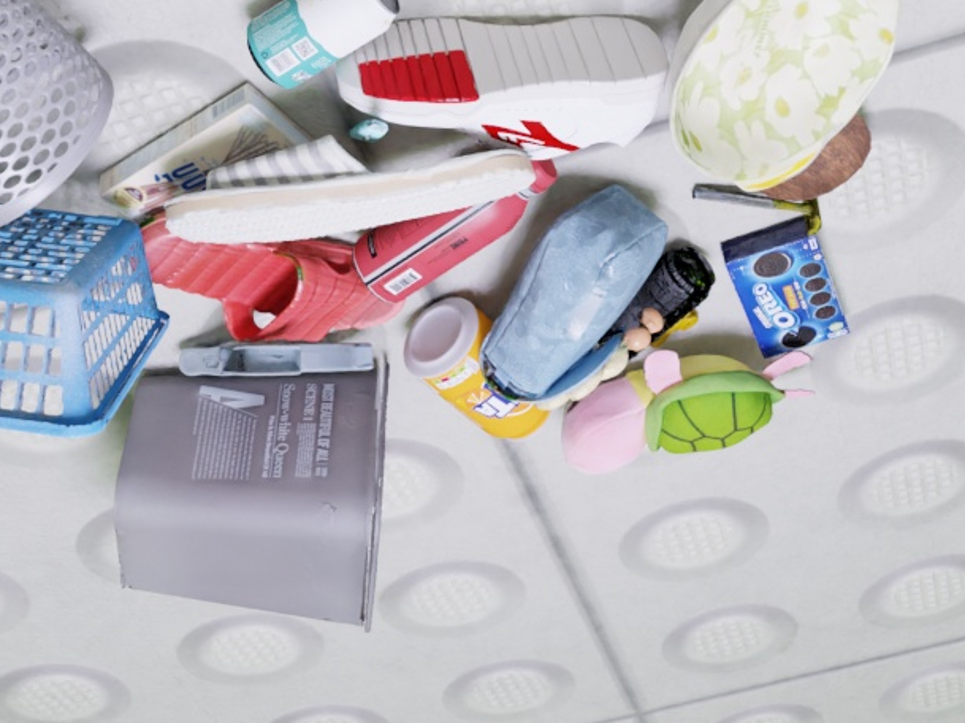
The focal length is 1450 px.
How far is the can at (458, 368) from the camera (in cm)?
127.7
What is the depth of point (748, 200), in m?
1.182
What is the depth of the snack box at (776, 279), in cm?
128.0
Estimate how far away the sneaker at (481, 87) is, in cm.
105.9
